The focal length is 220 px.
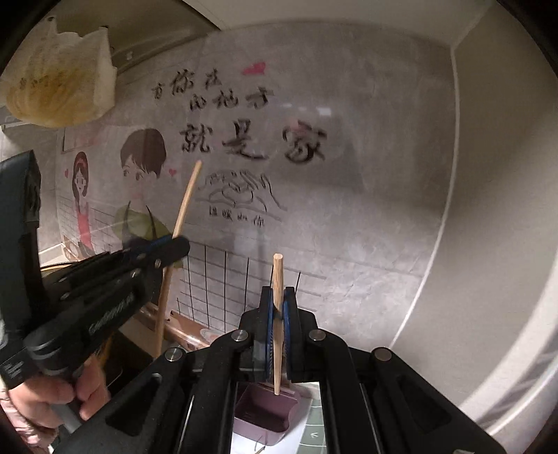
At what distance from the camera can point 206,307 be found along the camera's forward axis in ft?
1.29

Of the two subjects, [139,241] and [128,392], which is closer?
[128,392]

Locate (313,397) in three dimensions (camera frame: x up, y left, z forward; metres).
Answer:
(-0.355, -0.077, 0.372)

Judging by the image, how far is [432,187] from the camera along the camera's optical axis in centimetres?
21.9

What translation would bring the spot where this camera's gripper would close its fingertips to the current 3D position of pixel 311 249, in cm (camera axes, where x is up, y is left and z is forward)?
(1.9, -4.5, 16.5)

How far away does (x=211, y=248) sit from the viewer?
1.132ft

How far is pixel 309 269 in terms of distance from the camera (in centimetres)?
30.4

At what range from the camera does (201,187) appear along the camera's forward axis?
0.32 metres

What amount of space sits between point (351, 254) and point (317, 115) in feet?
0.62

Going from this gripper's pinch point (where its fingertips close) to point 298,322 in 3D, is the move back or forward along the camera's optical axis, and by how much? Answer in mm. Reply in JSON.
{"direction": "back", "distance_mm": 42}

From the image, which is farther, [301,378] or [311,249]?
[311,249]

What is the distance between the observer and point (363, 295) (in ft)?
0.95

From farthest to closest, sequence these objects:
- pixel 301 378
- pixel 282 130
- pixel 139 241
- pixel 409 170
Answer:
pixel 139 241, pixel 282 130, pixel 409 170, pixel 301 378

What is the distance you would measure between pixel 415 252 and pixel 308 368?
255mm

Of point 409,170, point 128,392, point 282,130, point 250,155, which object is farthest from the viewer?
point 250,155

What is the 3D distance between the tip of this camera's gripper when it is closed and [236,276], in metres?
0.23

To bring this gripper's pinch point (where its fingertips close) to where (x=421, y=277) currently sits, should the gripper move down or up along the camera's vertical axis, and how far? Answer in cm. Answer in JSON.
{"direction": "down", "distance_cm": 2.1}

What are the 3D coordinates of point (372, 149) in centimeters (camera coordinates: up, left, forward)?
(10.8, -11.7, 23.3)

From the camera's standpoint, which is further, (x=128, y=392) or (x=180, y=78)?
(x=180, y=78)

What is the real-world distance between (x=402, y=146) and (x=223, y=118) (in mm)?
250

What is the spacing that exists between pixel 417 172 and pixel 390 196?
5.0 cm

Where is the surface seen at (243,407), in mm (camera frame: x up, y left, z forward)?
(-311, 62, 297)

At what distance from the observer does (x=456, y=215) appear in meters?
0.19

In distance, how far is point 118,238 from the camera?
1.434ft

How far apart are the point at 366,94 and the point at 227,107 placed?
0.19 m

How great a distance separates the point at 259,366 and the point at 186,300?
400 mm

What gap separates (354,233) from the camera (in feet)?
0.89
